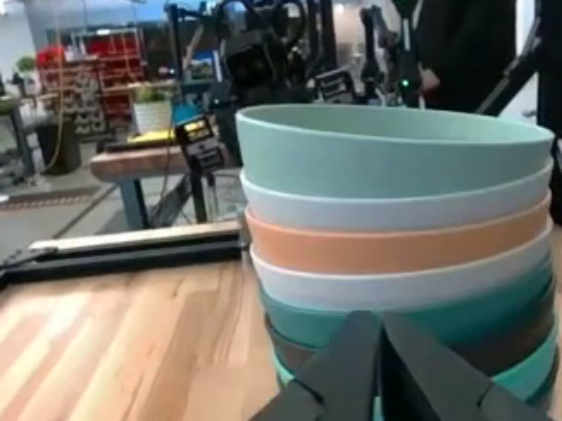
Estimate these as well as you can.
How far off is the mint green bowl located at x=400, y=147 from the fingertips in each gripper direction? Report lengths in cm.
Looks like 1.5 cm to the right, 1.8 cm up and 11.0 cm forward.

